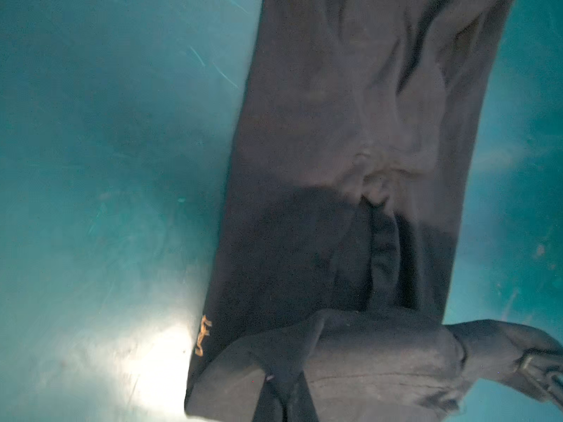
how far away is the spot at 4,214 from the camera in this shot 5.5 in from the camera.
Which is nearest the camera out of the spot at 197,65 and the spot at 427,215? The spot at 197,65 is in front.
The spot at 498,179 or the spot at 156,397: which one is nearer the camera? The spot at 156,397.
